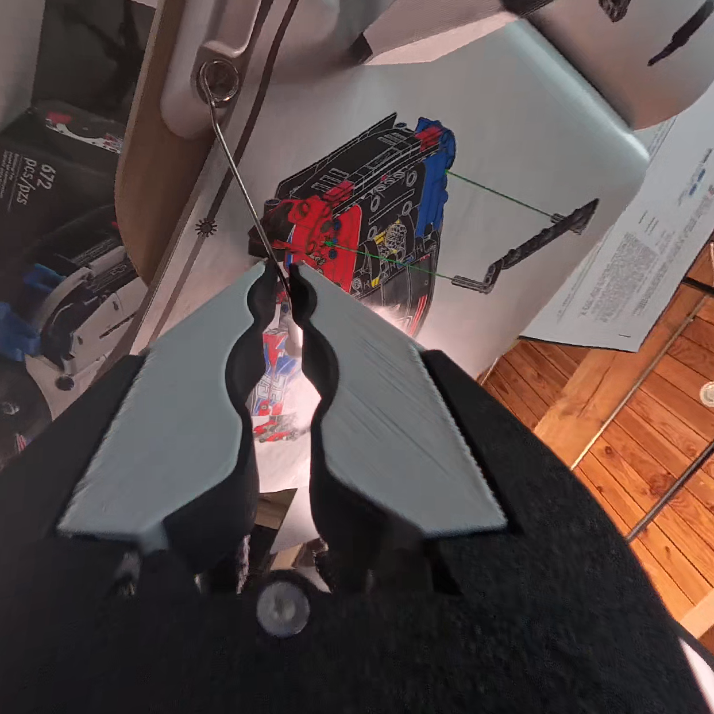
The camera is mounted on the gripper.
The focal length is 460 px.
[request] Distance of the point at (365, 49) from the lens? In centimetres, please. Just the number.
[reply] 11.6
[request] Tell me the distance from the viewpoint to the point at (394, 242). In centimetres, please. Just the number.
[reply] 17.0
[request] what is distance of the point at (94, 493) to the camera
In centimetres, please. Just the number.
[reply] 6.5
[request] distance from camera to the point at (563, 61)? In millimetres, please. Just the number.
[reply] 166
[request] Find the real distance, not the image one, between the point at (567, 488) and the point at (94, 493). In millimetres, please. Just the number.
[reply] 70
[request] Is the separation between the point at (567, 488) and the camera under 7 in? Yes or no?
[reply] yes
